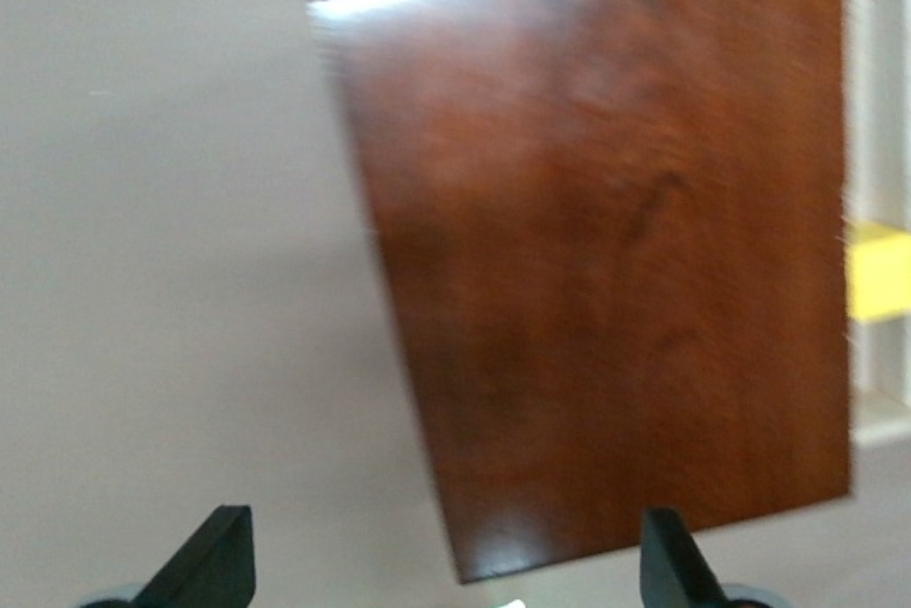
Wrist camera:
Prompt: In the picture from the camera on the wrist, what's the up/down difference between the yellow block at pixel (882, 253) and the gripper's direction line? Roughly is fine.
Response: 6 cm up

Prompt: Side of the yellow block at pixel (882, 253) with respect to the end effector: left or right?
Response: right

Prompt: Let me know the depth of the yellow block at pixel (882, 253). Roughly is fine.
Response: 42 cm

